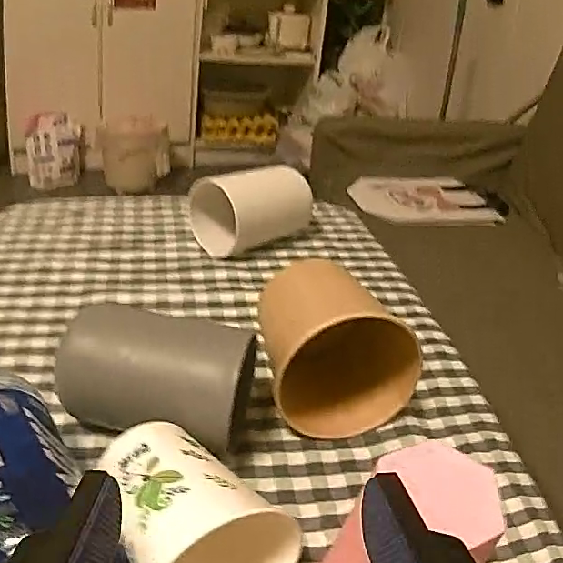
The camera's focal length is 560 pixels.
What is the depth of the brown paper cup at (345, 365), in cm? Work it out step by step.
Real size ≈ 11.2 cm
Opposite edges: (321, 259), (362, 434)
Size in the image = √((362 − 321)² + (434 − 259)²) = 180 px
Depth = focal length × real size / size in the image = 560 × 11.2 / 180 = 34.8 cm
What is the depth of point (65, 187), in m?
1.876
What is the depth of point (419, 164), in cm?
125.0
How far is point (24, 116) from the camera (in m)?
1.835
